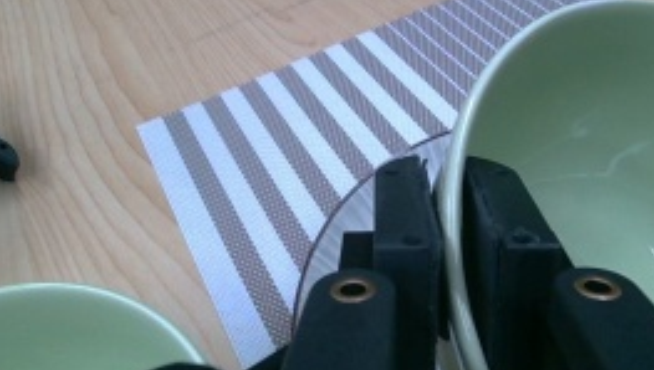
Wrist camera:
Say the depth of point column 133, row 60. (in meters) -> The depth is 0.353 m.
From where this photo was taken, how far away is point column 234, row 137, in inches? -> Point column 234, row 137 sits about 11.7 in away.
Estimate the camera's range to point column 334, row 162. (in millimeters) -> Around 274 mm.
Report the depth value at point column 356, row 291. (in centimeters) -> 6.9 cm from the camera.
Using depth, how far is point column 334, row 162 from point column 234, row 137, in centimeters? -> ~5.8 cm
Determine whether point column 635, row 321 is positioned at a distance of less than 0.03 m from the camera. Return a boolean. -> false
